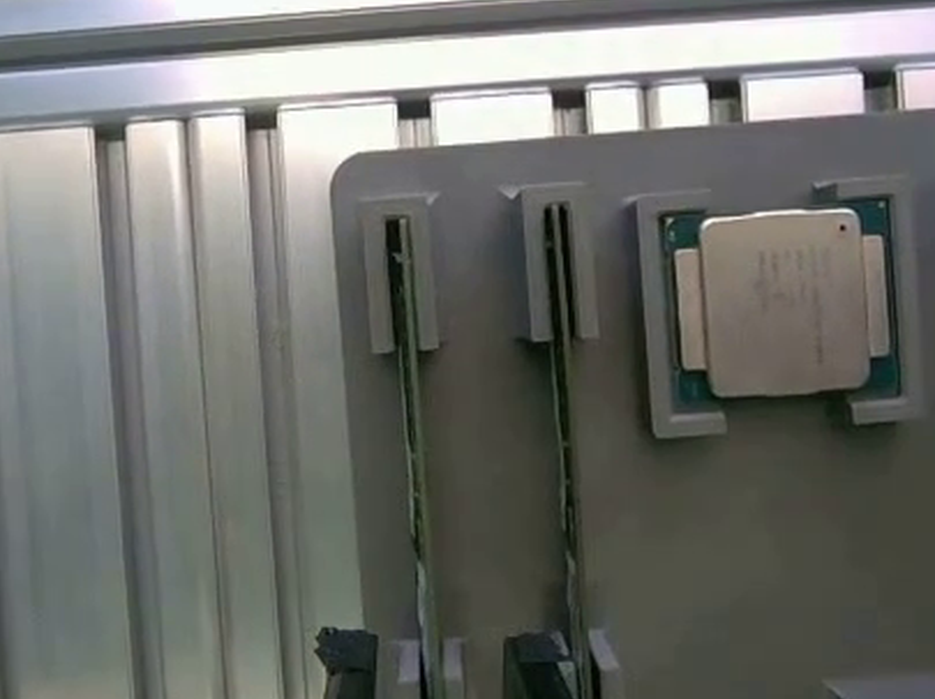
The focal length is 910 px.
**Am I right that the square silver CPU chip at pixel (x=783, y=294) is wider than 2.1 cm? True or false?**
True

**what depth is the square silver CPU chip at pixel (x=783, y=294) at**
About 8.3 in

